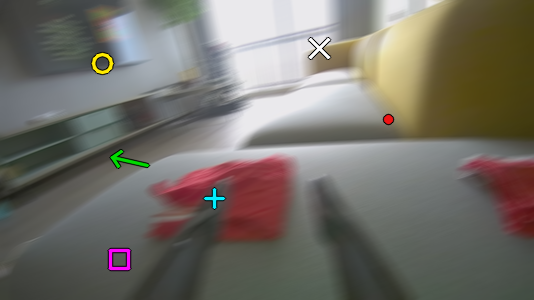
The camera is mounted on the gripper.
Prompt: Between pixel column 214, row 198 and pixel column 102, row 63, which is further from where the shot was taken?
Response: Pixel column 102, row 63.

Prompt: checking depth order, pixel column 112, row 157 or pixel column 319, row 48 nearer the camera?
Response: Pixel column 112, row 157.

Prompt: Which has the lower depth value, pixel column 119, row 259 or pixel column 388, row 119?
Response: Pixel column 119, row 259.

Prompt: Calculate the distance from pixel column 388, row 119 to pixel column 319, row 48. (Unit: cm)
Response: 214.8 cm.

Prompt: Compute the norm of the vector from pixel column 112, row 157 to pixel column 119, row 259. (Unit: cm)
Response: 220.2 cm.

